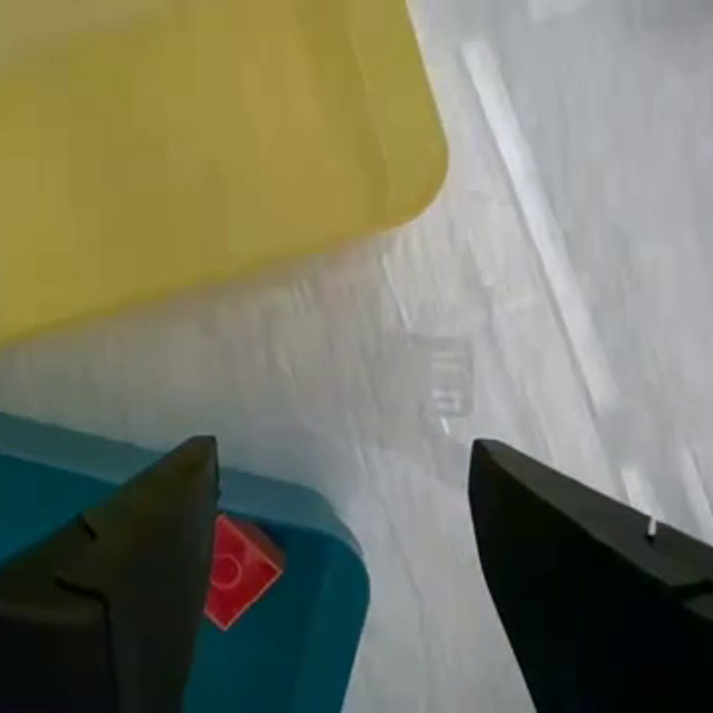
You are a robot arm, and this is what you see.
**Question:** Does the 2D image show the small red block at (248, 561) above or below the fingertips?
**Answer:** below

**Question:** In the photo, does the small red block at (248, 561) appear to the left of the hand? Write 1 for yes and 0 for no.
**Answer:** 1

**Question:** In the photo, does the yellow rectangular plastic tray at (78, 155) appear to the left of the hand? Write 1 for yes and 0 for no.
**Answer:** 1

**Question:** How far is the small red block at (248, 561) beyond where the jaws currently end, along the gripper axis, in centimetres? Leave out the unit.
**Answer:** 9.5

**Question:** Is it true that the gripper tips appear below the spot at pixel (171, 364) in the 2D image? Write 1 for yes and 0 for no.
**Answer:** 1

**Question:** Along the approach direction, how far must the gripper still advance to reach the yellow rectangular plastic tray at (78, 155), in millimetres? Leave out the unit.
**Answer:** 173

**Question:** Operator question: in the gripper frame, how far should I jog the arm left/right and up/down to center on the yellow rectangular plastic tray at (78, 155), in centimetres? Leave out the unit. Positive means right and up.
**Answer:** -9.6, 4.2

